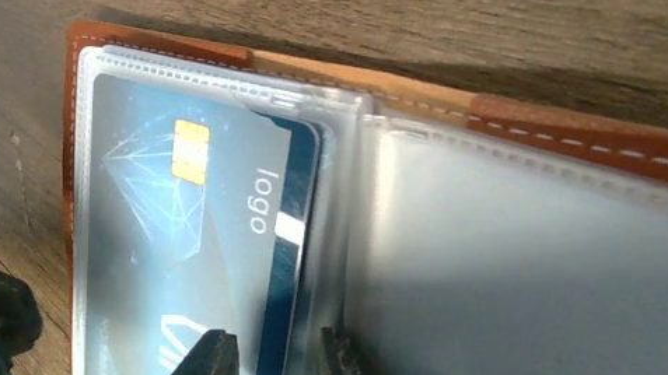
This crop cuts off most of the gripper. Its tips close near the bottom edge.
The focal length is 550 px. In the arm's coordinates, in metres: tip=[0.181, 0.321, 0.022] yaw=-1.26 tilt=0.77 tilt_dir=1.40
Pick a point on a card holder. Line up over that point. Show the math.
Card holder: at (520, 256)
Spot straight below the gripper: (279, 363)
Error right in the picture ≈ 0.037 m
Error up in the picture ≈ 0.025 m
Picture right, in the arm's axes = (cos(yaw), sin(yaw)) = (cos(-1.26), sin(-1.26)) = (0.306, -0.952)
Picture up, in the arm's axes = (-sin(yaw), cos(yaw)) = (0.952, 0.306)
Move = error right * picture right + error up * picture up = 0.037 * (0.306, -0.952) + 0.025 * (0.952, 0.306) = (0.035, -0.028) m
New position = tip + move = (0.181, 0.321) + (0.035, -0.028) = (0.216, 0.293) m
Length of the move = sqrt(0.035^2 + (-0.028)^2) = 0.045 m
Already lined up (within 0.02 m)? 0.045 >= 0.02, so no
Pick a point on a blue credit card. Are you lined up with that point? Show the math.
Blue credit card: at (203, 181)
Spot straight below the gripper: (279, 363)
Error right in the picture ≈ -0.015 m
Error up in the picture ≈ 0.031 m
Picture right, in the arm's axes = (cos(yaw), sin(yaw)) = (cos(-1.26), sin(-1.26)) = (0.306, -0.952)
Picture up, in the arm's axes = (-sin(yaw), cos(yaw)) = (0.952, 0.306)
Move = error right * picture right + error up * picture up = -0.015 * (0.306, -0.952) + 0.031 * (0.952, 0.306) = (0.025, 0.024) m
New position = tip + move = (0.181, 0.321) + (0.025, 0.024) = (0.206, 0.345) m
Length of the move = sqrt(0.025^2 + 0.024^2) = 0.035 m
Lined up (within 0.02 m)? 0.035 >= 0.02, so no
